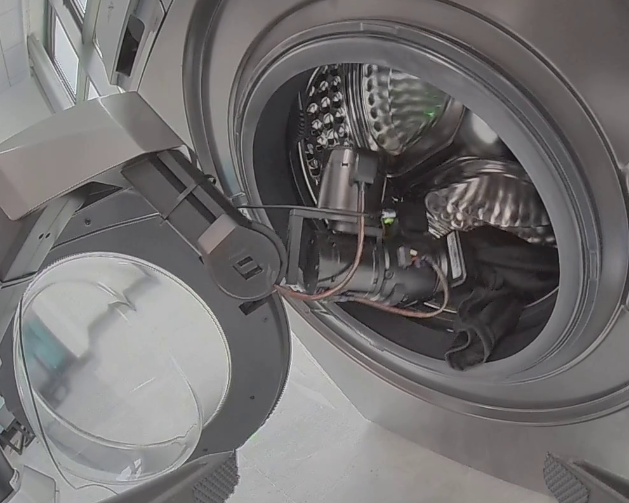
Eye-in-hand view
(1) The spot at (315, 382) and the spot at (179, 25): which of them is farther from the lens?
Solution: spot at (315, 382)
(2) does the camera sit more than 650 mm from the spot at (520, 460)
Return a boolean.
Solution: False
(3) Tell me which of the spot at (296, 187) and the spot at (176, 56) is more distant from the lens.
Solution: spot at (296, 187)
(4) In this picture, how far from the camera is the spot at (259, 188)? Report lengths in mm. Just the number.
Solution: 326
